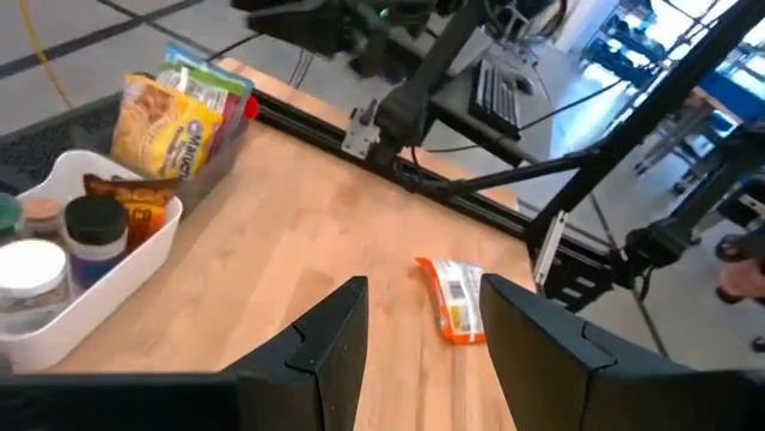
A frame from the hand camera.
What translation, sideways and vertical only, points the jaws at the white container at (36, 348) (mm)?
289 left, 146 down
How far is the white container at (36, 348) from where the picture was taken (mm)? Digits only.
305
Is the separation between the black cap and the tool tip below 600 millimeters? Answer yes or no.
yes
